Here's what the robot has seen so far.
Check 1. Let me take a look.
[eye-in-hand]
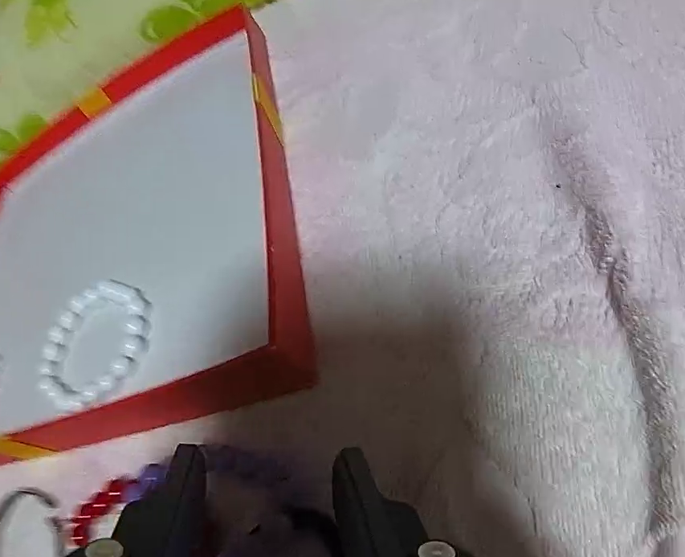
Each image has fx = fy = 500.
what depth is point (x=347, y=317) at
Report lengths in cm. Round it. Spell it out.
Seventeen centimetres.
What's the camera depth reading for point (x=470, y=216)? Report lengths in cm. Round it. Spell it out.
Eighteen centimetres.
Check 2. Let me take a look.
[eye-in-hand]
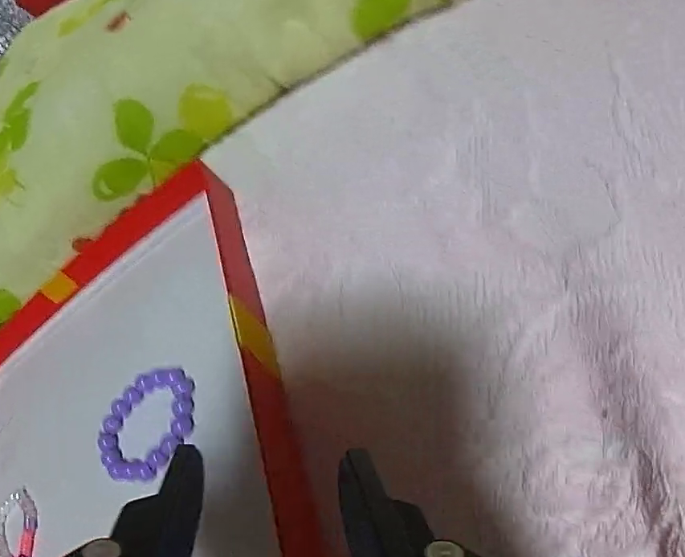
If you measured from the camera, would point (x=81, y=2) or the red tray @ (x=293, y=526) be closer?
The red tray @ (x=293, y=526).
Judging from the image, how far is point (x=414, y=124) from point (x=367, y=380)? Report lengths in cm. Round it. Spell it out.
Fourteen centimetres.
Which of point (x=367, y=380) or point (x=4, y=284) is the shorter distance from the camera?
Point (x=367, y=380).
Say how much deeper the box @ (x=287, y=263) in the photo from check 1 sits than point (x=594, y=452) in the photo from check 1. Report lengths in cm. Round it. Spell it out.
Six centimetres.
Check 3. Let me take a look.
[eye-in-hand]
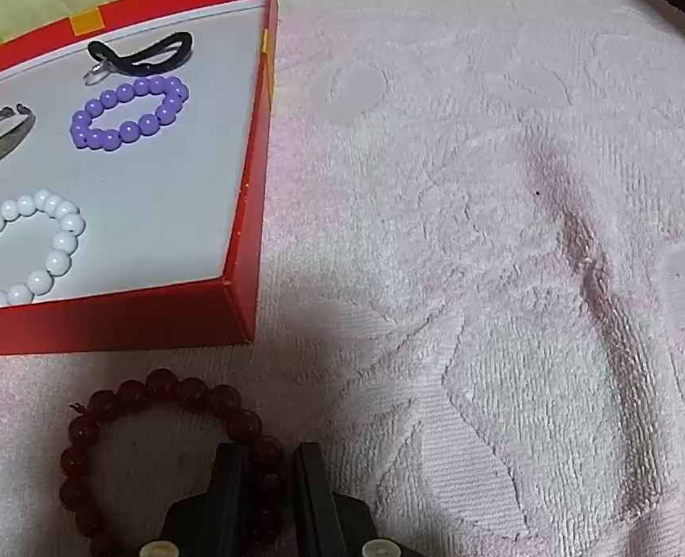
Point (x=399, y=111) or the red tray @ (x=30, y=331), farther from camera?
Point (x=399, y=111).
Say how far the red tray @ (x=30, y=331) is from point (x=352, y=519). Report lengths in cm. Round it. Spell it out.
Eleven centimetres.
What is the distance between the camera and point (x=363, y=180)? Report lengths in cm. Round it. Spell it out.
Nineteen centimetres.
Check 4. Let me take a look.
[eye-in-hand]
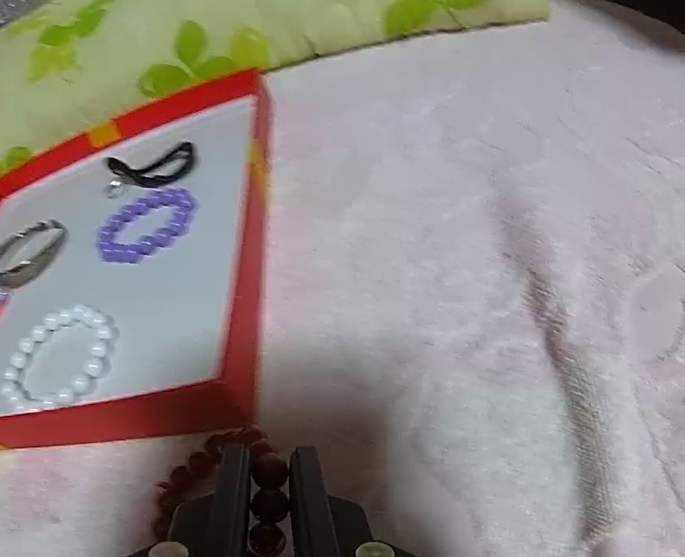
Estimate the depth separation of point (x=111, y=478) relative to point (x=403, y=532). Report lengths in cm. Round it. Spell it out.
Three centimetres.
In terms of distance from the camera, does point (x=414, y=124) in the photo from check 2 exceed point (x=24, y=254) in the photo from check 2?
No.
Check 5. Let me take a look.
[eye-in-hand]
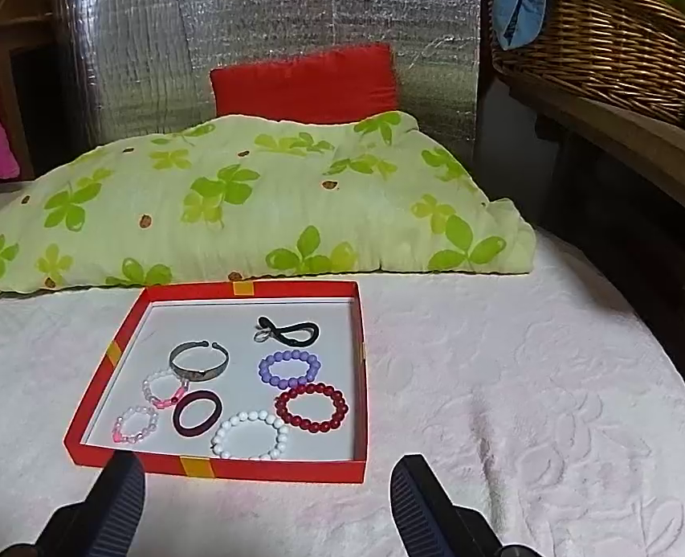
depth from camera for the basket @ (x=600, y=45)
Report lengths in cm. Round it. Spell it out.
Sixty-five centimetres.
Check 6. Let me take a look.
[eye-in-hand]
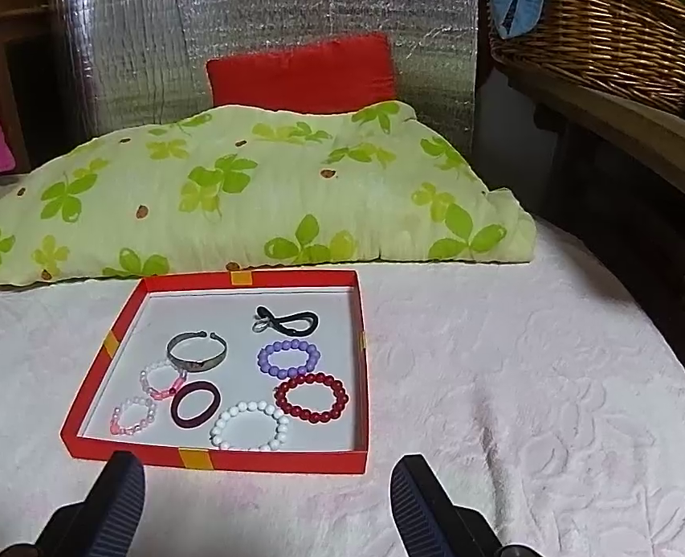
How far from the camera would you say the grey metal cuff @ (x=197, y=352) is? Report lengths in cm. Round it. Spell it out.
Fifty centimetres.
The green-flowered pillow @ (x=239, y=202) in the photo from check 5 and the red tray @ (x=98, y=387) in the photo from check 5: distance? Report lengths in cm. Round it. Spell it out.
Thirty-two centimetres.
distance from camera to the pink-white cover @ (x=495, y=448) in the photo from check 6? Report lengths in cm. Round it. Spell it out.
Forty centimetres.
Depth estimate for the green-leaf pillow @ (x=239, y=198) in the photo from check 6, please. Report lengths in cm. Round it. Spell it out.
Sixty-four centimetres.
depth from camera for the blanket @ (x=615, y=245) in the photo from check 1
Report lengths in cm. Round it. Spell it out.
Fifteen centimetres.
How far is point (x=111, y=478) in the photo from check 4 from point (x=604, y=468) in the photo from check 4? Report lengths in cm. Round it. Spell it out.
Seventeen centimetres.
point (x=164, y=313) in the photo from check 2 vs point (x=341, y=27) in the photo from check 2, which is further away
Point (x=341, y=27) in the photo from check 2.
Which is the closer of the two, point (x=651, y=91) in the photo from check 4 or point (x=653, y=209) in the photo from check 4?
Point (x=653, y=209) in the photo from check 4.
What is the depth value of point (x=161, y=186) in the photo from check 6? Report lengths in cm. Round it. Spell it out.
Sixty-five centimetres.
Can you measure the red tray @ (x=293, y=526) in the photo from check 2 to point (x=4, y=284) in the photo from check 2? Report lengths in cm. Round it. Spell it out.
Thirty-five centimetres.
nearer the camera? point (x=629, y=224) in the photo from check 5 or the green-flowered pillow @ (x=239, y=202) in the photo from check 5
The green-flowered pillow @ (x=239, y=202) in the photo from check 5.
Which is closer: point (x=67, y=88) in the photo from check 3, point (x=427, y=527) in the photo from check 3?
Point (x=427, y=527) in the photo from check 3.
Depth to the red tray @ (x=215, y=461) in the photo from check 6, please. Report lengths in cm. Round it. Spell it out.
Thirty-seven centimetres.
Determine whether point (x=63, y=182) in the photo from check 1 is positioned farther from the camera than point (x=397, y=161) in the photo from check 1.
Yes.
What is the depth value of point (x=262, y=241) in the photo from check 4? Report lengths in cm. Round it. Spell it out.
Twenty-three centimetres.
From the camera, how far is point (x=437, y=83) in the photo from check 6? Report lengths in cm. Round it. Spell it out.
One hundred nine centimetres.
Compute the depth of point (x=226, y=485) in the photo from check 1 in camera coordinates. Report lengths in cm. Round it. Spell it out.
Fifteen centimetres.
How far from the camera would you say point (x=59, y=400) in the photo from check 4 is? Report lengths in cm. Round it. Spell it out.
Nineteen centimetres.
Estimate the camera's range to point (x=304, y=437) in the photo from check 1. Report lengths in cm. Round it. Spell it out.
Fifteen centimetres.
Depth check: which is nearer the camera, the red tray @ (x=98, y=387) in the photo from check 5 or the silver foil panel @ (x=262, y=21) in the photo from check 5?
The red tray.
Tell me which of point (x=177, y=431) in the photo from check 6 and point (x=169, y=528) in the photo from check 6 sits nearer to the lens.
Point (x=169, y=528) in the photo from check 6.
